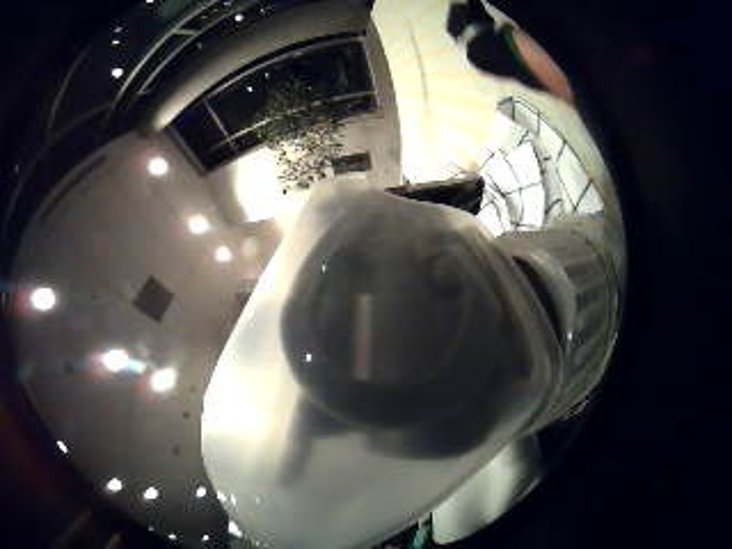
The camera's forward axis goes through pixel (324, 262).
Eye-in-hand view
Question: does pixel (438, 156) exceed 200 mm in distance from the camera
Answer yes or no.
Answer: Yes

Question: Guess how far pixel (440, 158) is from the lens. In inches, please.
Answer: 16.4 in

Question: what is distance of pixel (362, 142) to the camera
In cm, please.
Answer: 300.1 cm

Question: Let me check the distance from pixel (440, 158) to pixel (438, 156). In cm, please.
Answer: 1.8 cm

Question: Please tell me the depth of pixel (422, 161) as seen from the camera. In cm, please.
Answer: 57.0 cm

